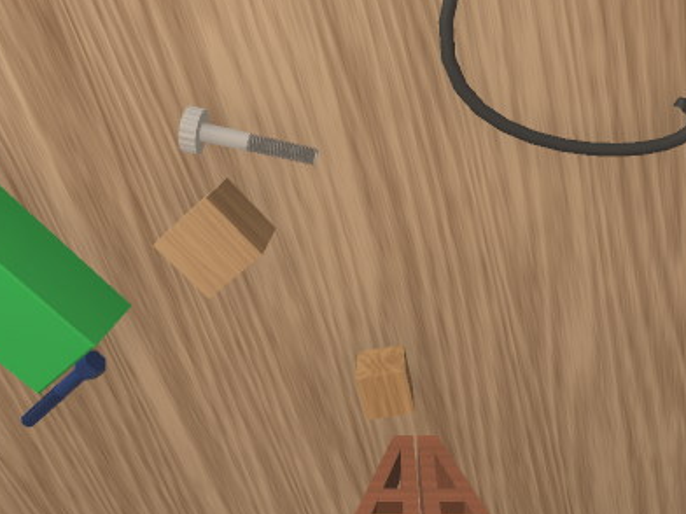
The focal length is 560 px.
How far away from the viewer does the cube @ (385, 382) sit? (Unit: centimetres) Approximately 26.1 cm.
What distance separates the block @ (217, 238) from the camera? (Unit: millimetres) 229 mm.
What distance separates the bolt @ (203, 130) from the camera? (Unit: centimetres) The camera is 23.1 cm from the bolt @ (203, 130).
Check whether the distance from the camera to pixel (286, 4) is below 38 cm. Yep
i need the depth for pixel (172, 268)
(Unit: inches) The camera is 10.7 in from pixel (172, 268).
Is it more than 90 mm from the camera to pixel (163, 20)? Yep
